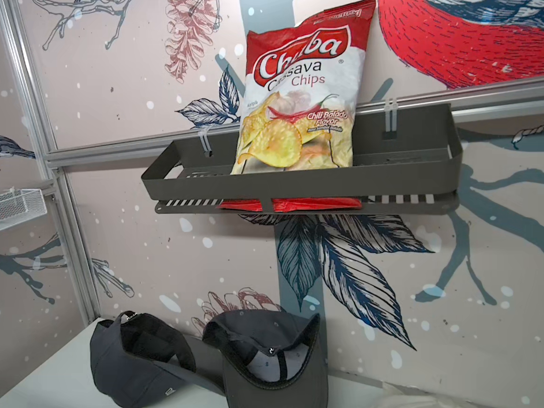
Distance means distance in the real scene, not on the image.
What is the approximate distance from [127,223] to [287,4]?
544mm

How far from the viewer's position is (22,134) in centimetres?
64.9

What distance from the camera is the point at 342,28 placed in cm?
43.9

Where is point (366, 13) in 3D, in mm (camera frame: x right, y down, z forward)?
(120, -235, 451)

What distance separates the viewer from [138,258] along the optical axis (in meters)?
0.74

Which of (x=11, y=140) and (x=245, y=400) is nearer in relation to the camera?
(x=245, y=400)

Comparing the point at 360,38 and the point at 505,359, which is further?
the point at 505,359

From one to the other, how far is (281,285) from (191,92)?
0.39 metres

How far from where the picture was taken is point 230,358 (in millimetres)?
546

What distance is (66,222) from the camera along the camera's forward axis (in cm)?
72.8

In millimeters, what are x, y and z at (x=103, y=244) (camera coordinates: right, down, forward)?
(-443, 99, 761)

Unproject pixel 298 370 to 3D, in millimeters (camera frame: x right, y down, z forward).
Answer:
(40, 274, 580)

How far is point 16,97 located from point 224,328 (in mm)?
677

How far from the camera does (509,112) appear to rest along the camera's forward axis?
0.41 meters

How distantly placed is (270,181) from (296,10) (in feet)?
0.89

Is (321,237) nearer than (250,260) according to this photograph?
Yes

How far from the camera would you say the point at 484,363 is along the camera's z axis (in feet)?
1.86

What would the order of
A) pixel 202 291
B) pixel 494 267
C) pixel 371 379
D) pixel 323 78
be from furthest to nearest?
pixel 202 291 → pixel 371 379 → pixel 494 267 → pixel 323 78

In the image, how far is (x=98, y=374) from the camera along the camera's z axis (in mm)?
465

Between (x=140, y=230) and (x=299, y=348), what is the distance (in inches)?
16.76

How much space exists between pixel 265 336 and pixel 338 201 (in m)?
0.32

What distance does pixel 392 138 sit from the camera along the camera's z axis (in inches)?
18.02

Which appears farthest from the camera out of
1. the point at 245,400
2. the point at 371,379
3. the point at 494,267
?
the point at 371,379
